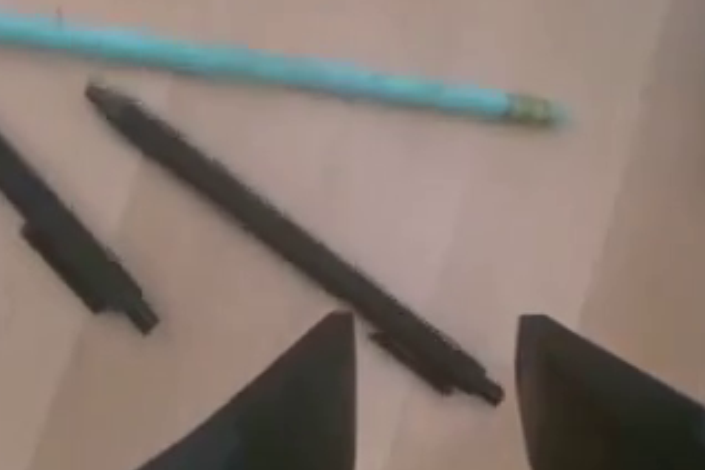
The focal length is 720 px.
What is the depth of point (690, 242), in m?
0.23
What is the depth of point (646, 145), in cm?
23.2
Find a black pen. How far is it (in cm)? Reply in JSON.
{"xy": [289, 247], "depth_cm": 19.8}
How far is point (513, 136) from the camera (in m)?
0.22
